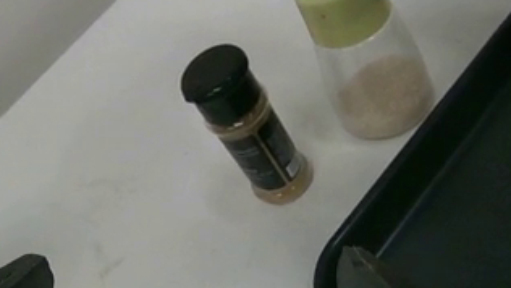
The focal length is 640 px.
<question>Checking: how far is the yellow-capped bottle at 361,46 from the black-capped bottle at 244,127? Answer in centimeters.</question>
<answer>8 cm</answer>
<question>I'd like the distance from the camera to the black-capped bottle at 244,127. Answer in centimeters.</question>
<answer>36 cm</answer>
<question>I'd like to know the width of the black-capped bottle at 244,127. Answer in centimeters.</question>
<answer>4 cm</answer>
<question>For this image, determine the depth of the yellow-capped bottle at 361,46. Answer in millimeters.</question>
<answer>352 mm</answer>
